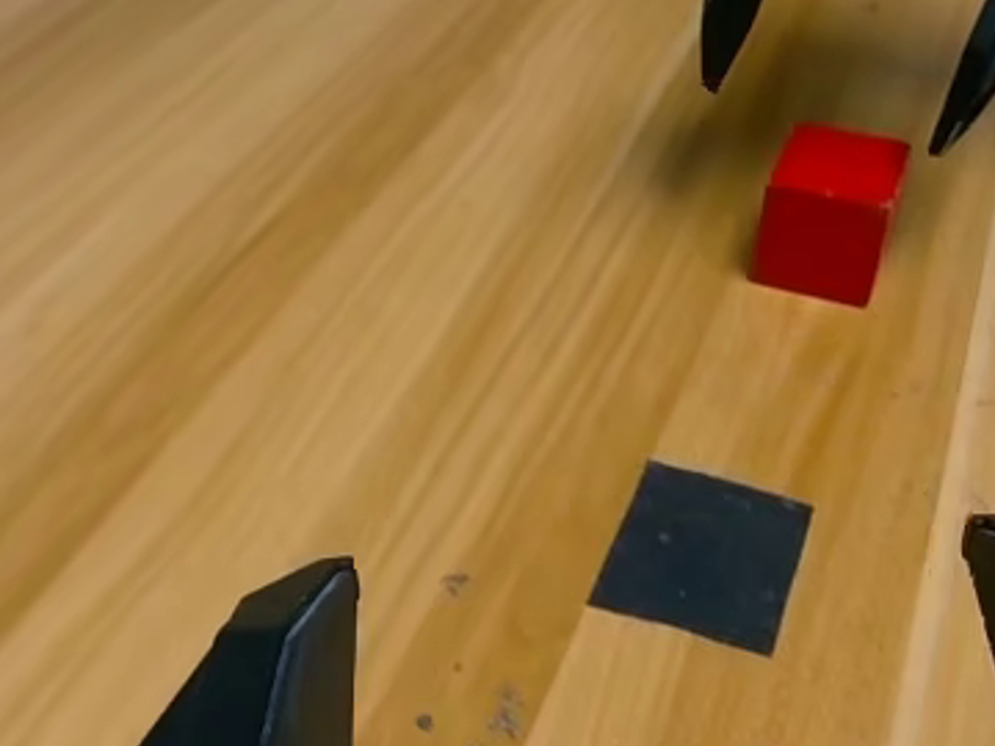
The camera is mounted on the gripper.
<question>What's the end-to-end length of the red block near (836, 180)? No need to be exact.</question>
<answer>2 inches</answer>
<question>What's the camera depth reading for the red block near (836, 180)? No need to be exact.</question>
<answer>13 inches</answer>
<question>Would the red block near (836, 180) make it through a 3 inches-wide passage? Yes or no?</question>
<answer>Yes</answer>
